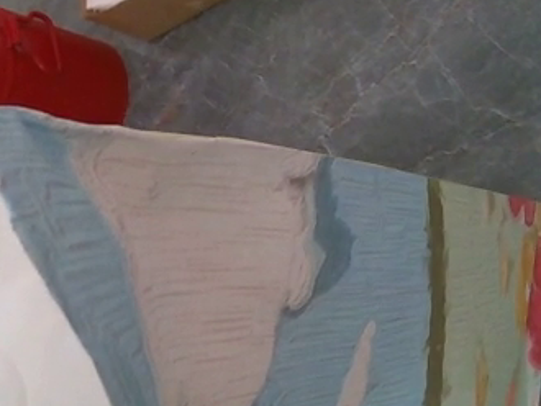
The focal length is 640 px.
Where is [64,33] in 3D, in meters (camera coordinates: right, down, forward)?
(-0.135, -0.112, 0.415)

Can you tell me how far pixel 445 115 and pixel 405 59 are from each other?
0.036 metres

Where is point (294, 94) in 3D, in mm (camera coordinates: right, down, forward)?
(12, -61, 375)

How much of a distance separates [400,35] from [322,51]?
4.4cm

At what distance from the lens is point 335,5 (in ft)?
1.194

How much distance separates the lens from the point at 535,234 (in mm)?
267

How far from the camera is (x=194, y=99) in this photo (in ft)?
1.362

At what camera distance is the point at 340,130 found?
1.171ft

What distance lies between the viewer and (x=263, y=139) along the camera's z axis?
15.11 inches

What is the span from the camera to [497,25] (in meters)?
0.317

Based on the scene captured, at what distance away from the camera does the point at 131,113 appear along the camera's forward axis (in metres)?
0.447

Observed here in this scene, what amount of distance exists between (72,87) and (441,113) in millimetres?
226

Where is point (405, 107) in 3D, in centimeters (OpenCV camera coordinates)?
(6.6, -4.7, 33.8)

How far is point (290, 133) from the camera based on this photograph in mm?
374

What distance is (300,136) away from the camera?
37.0cm
